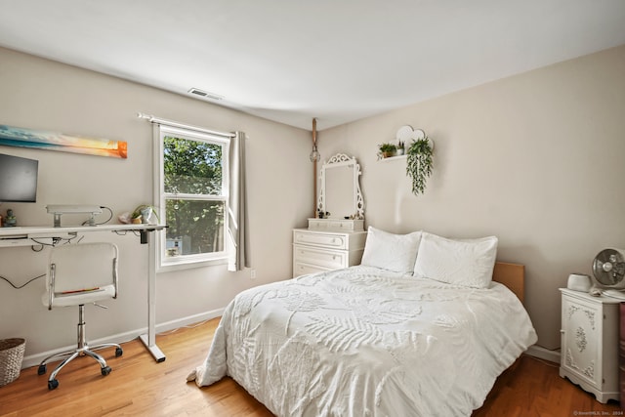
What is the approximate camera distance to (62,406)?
69.5 inches

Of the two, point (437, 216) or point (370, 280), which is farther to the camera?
point (437, 216)

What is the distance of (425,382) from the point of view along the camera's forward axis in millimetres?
1200

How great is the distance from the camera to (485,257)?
231 centimetres

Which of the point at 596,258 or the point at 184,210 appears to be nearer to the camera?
the point at 596,258

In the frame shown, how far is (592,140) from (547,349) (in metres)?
1.74

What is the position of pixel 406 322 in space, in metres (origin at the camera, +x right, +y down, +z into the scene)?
(0.52, 0.63, 1.53)

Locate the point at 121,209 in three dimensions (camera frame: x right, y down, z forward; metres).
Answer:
(-1.79, 0.01, 2.60)

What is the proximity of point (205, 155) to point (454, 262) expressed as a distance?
9.41 feet

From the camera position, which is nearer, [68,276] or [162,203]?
[68,276]

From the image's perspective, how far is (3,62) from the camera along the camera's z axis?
2.10 m

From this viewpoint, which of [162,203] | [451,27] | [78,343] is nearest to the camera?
[451,27]

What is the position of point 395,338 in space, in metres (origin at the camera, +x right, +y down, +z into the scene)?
(0.40, 0.63, 1.34)

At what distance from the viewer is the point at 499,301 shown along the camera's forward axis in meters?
2.00

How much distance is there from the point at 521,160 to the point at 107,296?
12.0 feet

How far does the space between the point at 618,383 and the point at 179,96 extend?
14.1ft

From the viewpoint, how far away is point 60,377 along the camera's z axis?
2068 millimetres

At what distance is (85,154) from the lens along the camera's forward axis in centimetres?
242

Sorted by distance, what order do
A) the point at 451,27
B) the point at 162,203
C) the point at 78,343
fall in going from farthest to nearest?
the point at 162,203 → the point at 78,343 → the point at 451,27

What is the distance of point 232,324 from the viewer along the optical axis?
1946 millimetres

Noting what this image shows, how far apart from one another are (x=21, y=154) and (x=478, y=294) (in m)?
3.66

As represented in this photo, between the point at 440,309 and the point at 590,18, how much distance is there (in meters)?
2.08

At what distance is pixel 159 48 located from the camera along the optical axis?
2096 millimetres
